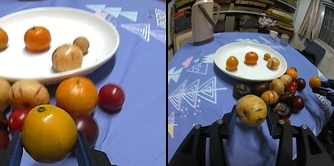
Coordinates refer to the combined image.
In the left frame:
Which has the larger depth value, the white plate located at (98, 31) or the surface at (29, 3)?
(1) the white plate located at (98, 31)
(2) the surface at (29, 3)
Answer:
(2) the surface at (29, 3)
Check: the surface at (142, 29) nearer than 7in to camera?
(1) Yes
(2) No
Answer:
(2) No
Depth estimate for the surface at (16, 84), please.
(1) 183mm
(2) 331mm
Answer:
(1) 183mm
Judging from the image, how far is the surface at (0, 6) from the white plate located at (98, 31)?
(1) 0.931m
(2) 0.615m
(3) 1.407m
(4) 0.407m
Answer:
(4) 0.407m
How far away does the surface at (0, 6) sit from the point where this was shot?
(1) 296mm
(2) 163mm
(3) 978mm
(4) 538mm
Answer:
(4) 538mm
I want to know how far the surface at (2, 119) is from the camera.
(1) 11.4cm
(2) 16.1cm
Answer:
(2) 16.1cm
